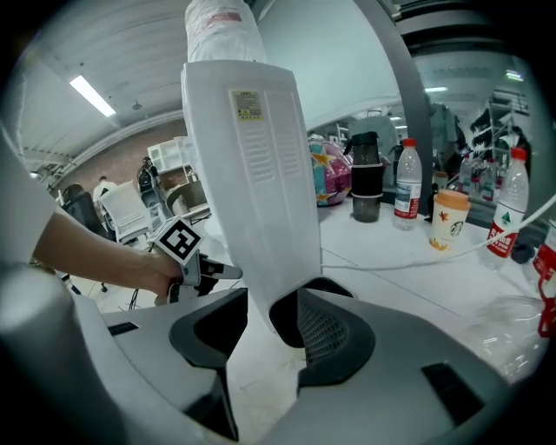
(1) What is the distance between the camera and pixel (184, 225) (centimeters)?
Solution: 20.6 centimeters, roughly.
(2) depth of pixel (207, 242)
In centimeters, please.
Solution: Close to 140.9 centimeters.
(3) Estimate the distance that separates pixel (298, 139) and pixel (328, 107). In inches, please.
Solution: Around 20.4 inches.
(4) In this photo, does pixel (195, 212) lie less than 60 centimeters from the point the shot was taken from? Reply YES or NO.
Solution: NO
